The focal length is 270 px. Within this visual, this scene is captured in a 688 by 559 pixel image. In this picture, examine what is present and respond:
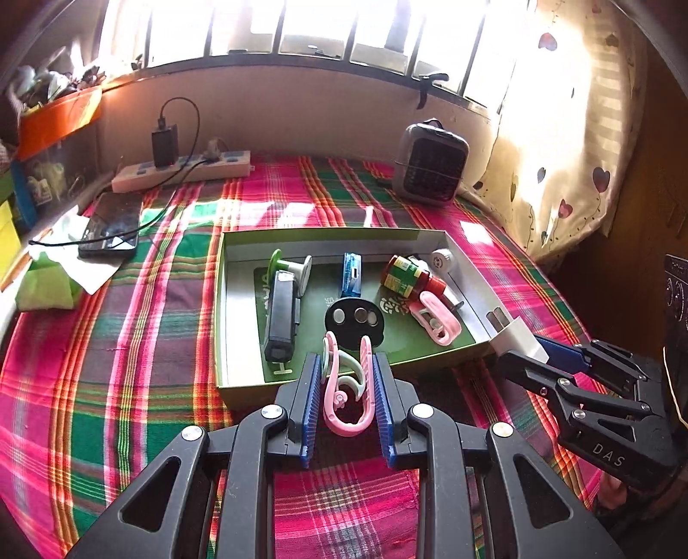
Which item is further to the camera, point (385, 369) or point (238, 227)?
point (238, 227)

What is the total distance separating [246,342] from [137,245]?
0.193m

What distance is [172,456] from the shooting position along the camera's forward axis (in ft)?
0.172

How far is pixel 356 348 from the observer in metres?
0.191

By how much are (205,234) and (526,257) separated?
497 millimetres

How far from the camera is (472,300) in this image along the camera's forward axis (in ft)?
0.852

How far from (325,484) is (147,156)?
2.059ft

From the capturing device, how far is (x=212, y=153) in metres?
0.370

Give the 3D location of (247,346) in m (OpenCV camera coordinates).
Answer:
(-0.070, 0.040, 0.183)

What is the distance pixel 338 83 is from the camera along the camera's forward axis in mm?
407

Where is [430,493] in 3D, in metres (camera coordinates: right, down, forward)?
(0.020, 0.047, 0.046)

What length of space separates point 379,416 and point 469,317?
0.662 feet

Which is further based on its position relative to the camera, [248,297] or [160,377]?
[248,297]

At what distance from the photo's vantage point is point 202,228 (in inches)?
10.57

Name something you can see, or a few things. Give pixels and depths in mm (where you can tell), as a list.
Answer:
- plaid cloth [128,344]: 158 mm
- phone [112,228]
- small heater [432,167]: 378 mm
- long black block [282,321]: 174 mm
- black disc [355,321]: 196 mm
- small white wheel [443,257]: 270 mm

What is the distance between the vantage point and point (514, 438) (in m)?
0.058

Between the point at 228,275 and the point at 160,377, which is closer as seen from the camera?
the point at 160,377

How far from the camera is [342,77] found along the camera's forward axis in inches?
15.70
